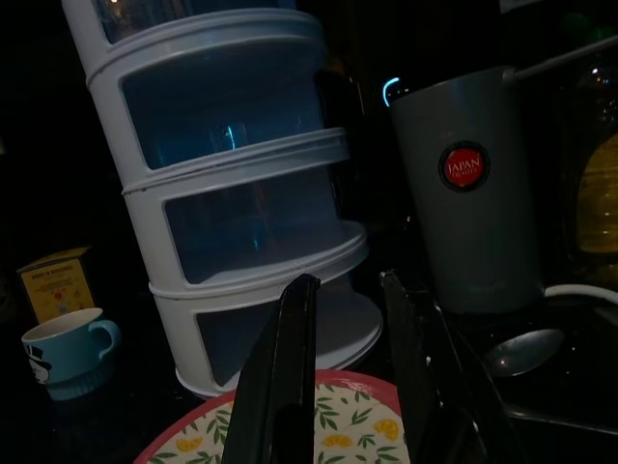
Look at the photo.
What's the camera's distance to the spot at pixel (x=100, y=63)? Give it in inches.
~12.6 inches
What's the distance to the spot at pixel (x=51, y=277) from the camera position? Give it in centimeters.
~52.1 centimeters
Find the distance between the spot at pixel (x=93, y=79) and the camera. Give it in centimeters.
~33.4 centimeters
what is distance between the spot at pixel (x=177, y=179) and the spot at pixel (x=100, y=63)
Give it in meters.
~0.118 meters
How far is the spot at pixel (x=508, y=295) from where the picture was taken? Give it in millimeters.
~391 millimeters
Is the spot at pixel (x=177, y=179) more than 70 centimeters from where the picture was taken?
No
